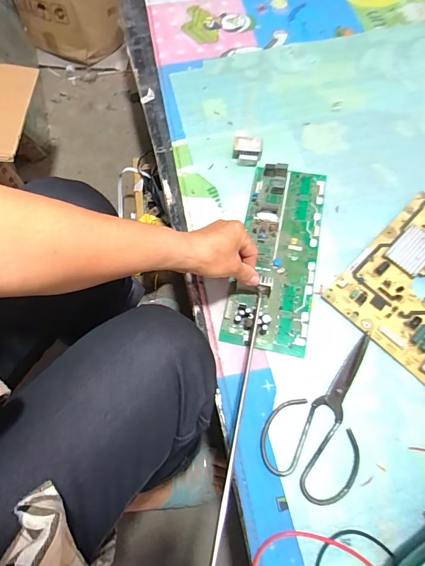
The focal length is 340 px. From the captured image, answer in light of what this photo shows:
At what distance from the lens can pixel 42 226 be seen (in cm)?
27.4

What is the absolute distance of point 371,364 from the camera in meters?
0.421

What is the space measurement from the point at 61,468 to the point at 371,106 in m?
0.696

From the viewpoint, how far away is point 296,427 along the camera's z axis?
0.394m

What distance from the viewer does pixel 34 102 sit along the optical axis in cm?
100.3

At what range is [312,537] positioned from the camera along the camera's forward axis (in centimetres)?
35.5

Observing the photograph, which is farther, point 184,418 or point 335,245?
point 335,245

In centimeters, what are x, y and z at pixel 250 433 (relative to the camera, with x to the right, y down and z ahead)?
(4.5, 17.7, 39.8)

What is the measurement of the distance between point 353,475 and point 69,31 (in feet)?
4.311

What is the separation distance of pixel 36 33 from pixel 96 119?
0.353m

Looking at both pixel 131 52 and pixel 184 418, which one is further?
pixel 131 52

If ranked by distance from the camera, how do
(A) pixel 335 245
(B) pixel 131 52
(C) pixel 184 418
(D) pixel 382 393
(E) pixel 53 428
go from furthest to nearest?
(B) pixel 131 52, (A) pixel 335 245, (D) pixel 382 393, (C) pixel 184 418, (E) pixel 53 428

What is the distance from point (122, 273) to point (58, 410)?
0.134 metres

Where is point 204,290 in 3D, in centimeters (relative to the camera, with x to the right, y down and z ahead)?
(-1.1, 1.0, 47.6)

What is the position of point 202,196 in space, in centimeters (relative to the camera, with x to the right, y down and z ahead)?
(-1.6, -13.9, 54.5)

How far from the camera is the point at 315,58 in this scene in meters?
0.669

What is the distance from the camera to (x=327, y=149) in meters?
0.571

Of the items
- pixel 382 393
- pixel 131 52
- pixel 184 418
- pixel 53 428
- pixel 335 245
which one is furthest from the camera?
pixel 131 52

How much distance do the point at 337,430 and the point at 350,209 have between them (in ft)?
1.044

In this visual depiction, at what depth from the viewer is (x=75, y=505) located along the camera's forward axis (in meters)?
0.267

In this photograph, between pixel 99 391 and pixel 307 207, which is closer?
pixel 99 391

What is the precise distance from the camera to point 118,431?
0.915 feet

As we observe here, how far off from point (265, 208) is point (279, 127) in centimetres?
17.9
